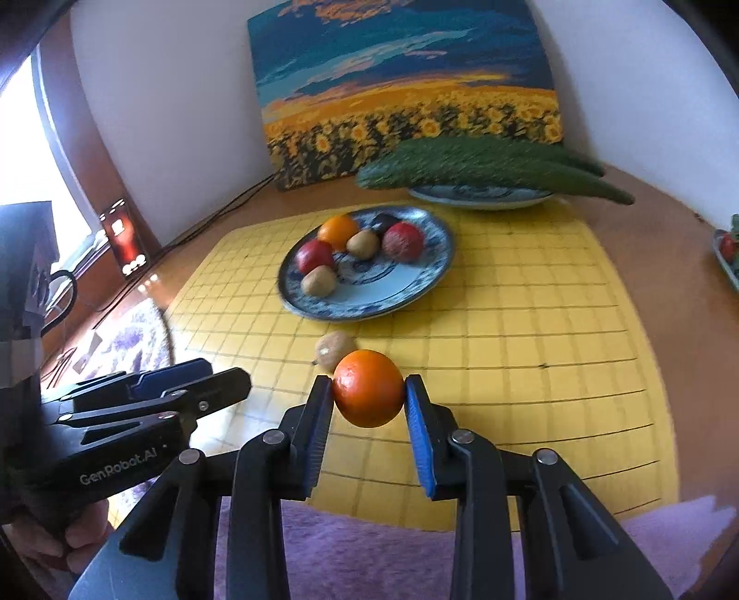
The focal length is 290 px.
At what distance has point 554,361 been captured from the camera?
0.14m

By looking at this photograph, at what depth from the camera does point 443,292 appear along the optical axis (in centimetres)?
19.9

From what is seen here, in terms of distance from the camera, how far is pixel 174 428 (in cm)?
7.6

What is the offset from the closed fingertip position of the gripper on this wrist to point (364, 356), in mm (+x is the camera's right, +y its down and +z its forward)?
(-4, -17, -10)

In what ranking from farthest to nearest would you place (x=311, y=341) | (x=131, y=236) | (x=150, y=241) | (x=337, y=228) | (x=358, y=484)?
(x=150, y=241) > (x=131, y=236) > (x=337, y=228) > (x=311, y=341) > (x=358, y=484)

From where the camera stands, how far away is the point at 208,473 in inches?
2.42

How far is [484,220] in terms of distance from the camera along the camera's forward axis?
0.818 ft

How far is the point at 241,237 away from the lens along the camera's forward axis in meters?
0.36

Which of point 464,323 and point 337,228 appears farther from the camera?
point 337,228

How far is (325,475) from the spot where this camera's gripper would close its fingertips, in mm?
56

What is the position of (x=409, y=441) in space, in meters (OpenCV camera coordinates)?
(0.020, 0.068, 0.134)

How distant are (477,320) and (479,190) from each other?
0.18 metres

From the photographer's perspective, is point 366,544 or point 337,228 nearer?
point 366,544

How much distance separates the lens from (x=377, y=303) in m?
0.20

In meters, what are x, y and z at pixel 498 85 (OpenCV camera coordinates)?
(0.193, -0.340, 0.299)

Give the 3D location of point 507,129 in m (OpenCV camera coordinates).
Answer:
(0.208, -0.274, 0.332)

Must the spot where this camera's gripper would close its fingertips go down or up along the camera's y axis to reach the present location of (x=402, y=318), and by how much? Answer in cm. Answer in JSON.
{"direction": "up", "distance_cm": 3.0}

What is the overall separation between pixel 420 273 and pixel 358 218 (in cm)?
10.9

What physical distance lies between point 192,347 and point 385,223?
8.21 inches

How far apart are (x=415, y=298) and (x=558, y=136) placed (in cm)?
39.9

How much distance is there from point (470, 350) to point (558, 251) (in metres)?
0.13

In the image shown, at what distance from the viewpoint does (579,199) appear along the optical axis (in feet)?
0.82

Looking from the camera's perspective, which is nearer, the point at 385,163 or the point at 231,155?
the point at 385,163

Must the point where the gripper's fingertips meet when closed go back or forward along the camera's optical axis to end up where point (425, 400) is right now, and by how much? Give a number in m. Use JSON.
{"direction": "back", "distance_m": 0.032}

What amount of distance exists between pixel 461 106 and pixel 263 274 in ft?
1.21

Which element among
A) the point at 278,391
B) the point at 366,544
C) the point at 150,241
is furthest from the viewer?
the point at 150,241

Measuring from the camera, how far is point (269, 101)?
1.235 feet
